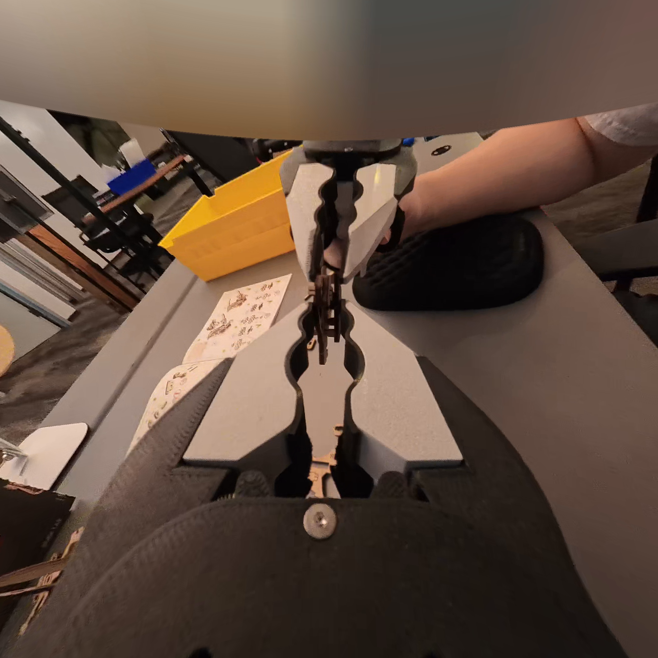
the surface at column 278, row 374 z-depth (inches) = 3.5
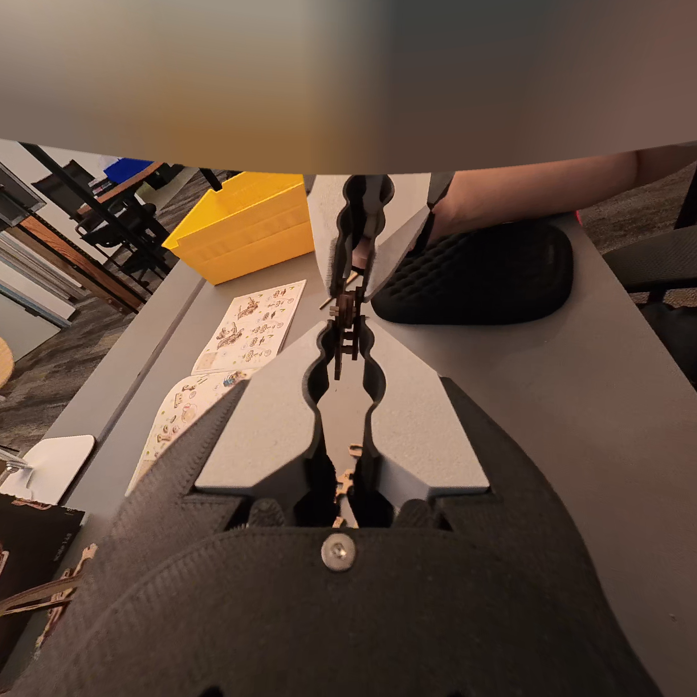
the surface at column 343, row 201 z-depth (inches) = 6.0
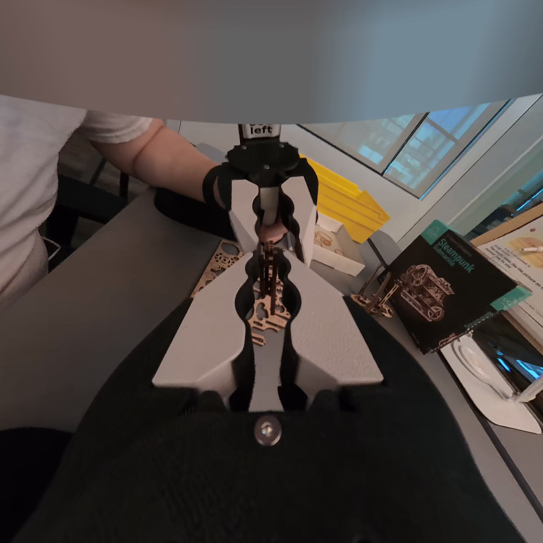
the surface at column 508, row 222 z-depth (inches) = 17.4
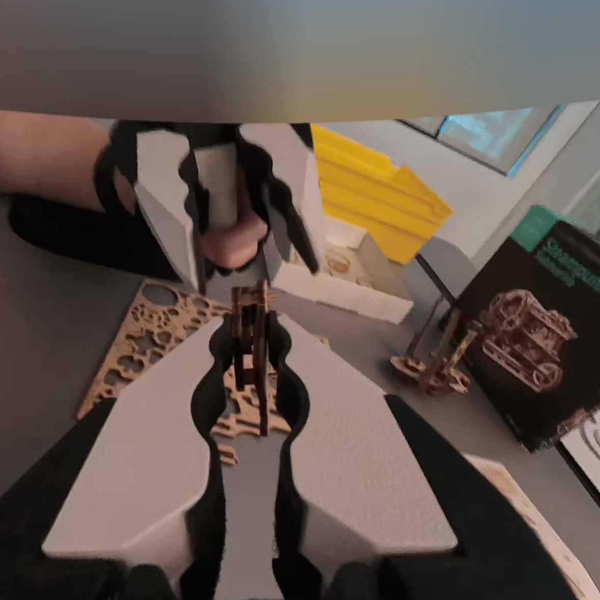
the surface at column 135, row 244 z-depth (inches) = 14.4
